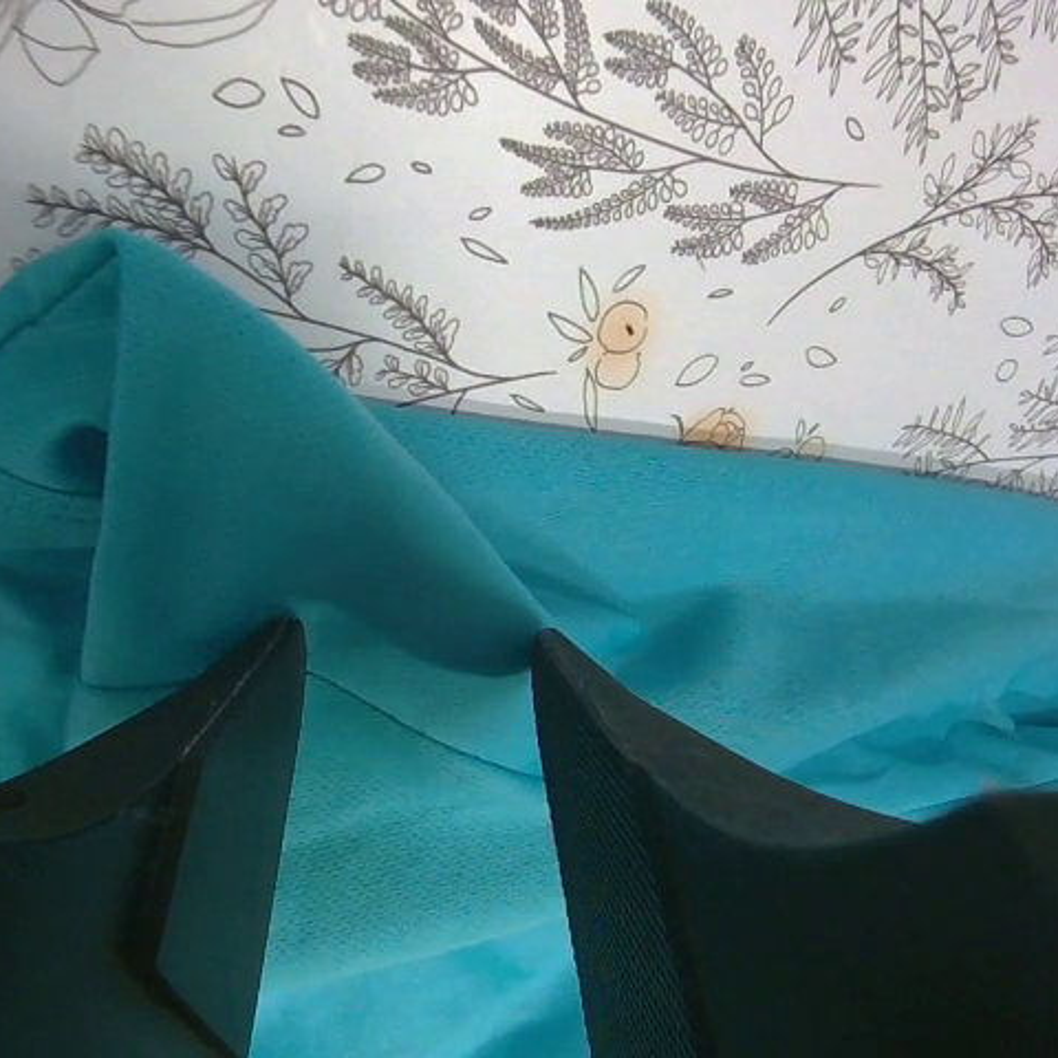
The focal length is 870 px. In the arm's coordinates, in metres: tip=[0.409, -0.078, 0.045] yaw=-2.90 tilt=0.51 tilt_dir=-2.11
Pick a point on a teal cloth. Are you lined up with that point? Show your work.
Teal cloth: pixel (124, 474)
Spot straight below the gripper: (402, 627)
Gap right in the image ≈ -0.041 m
Gap up in the image ≈ 0.035 m
Image right, in the arm's axes = (cos(yaw), sin(yaw)) = (cos(-2.90), sin(-2.90)) = (-0.971, -0.239)
Image up, in the arm's axes = (-sin(yaw), cos(yaw)) = (0.239, -0.971)
Move = gap right × image right + gap up × image up = -0.041 × (-0.971, -0.239) + 0.035 × (0.239, -0.971) = (0.048, -0.024) m
New position = tip + move = (0.409, -0.078) + (0.048, -0.024) = (0.457, -0.102) m
Length of the move = √(0.048² + (-0.024)²) = 0.054 m
Lined up (within 0.02 m)? 0.054 ≥ 0.02, so no
